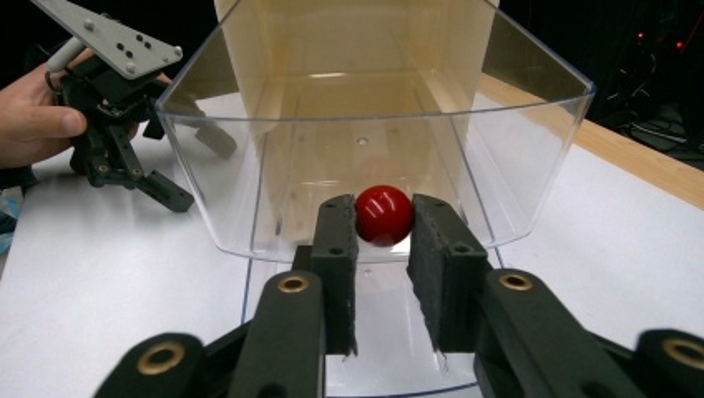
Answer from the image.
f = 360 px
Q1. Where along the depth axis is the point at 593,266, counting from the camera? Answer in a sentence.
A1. Looking through the camera, the point at 593,266 is about 0.25 metres away.

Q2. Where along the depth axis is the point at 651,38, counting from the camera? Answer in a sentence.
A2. Looking through the camera, the point at 651,38 is about 1.40 metres away.

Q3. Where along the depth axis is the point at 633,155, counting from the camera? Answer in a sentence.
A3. Looking through the camera, the point at 633,155 is about 0.38 metres away.

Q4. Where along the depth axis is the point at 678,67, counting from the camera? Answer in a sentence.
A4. Looking through the camera, the point at 678,67 is about 1.39 metres away.

